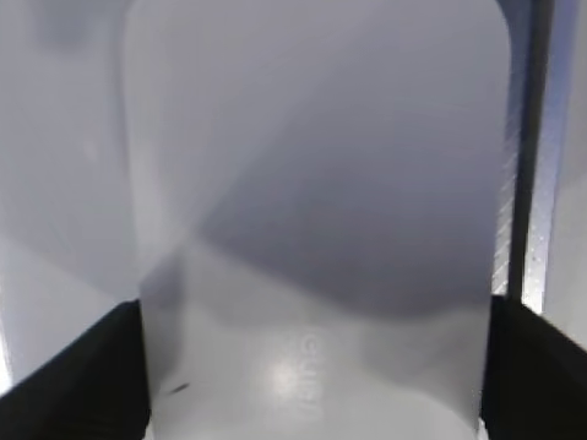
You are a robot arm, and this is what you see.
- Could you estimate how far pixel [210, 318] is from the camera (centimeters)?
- Approximately 10.4 cm.
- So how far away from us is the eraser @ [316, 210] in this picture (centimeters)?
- The depth is 9.8 cm.
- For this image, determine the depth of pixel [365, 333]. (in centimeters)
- Maybe 10.4 cm.
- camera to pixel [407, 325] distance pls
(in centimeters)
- Roughly 10.3 cm from the viewpoint.
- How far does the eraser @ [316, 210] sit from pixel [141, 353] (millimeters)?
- Straight line: 44 mm.
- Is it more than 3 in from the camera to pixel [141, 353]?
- yes
